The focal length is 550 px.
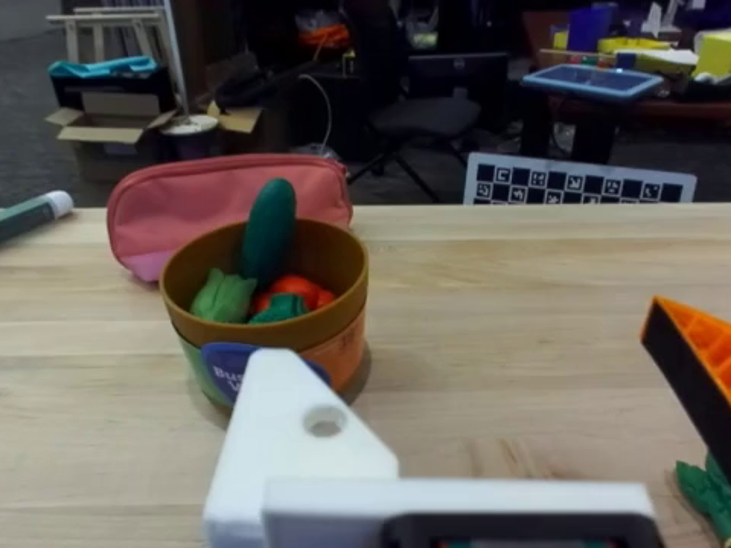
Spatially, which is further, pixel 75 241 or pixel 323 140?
pixel 323 140

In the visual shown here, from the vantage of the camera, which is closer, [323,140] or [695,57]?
[695,57]

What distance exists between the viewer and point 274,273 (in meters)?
0.446

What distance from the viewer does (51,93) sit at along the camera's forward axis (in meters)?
4.783

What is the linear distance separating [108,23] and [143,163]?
106.4 centimetres

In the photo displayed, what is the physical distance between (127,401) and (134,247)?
187 millimetres

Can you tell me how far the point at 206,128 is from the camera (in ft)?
10.020

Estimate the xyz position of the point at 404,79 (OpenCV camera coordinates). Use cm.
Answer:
(23.5, -115.5, 330.7)

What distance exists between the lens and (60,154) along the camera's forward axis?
142.01 inches

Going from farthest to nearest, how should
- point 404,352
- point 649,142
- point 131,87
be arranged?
point 649,142 > point 131,87 > point 404,352

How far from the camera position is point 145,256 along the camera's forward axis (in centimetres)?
55.3

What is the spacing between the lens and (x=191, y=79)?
136.78 inches

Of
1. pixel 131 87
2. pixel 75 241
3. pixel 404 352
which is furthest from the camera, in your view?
pixel 131 87

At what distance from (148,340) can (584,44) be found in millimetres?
1996

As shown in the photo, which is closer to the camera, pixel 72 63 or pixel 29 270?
pixel 29 270

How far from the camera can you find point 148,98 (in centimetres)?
318.2

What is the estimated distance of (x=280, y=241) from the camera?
0.434 m

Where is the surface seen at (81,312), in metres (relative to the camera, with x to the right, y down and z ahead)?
(-0.257, 0.035, 0.515)

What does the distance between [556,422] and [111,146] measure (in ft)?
10.621

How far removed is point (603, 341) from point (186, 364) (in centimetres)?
34.0

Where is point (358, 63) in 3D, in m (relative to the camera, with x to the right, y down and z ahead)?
(-0.028, -0.975, 2.581)

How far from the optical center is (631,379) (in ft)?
1.355

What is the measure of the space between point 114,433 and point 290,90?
3.166 metres
